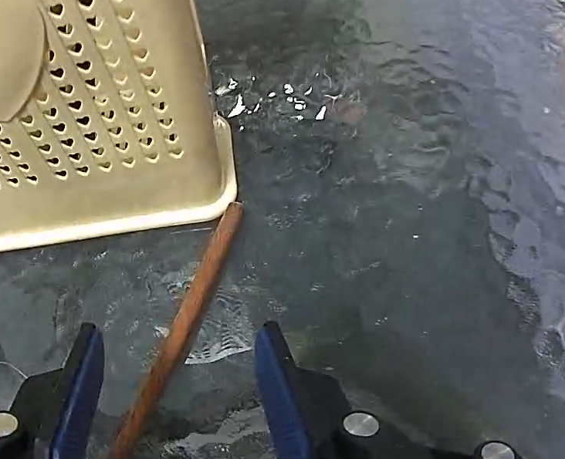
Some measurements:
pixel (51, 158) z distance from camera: 6 in.
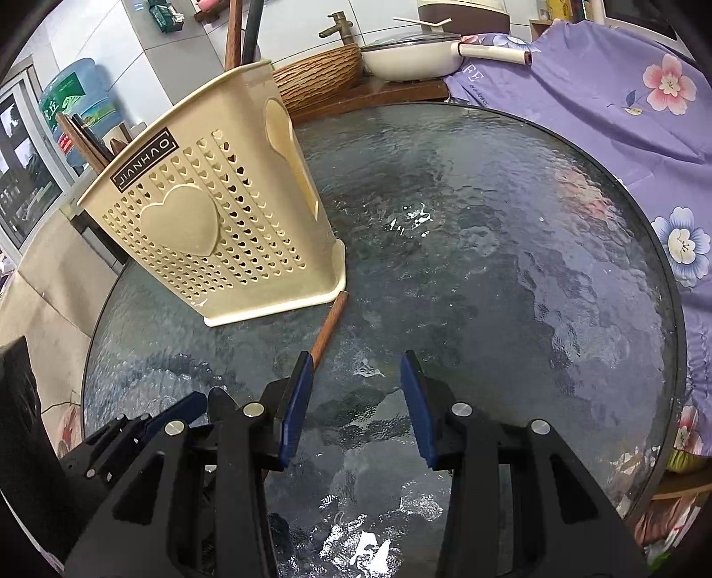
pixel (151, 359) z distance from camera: 9 in.
